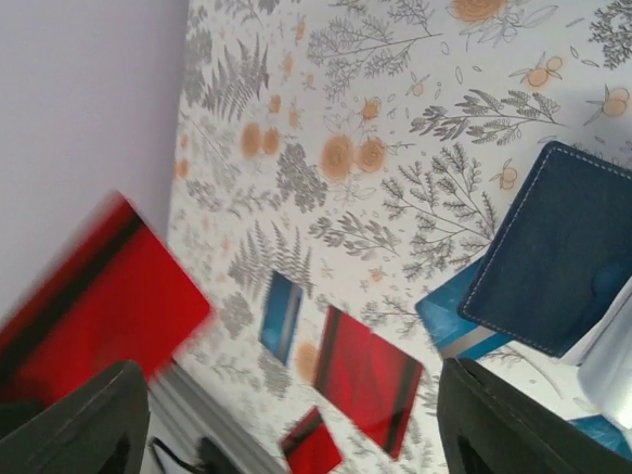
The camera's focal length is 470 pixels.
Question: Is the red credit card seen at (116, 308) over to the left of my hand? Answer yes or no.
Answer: yes

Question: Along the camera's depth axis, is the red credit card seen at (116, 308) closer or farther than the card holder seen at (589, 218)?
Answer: closer

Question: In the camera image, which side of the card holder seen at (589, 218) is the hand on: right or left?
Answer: left

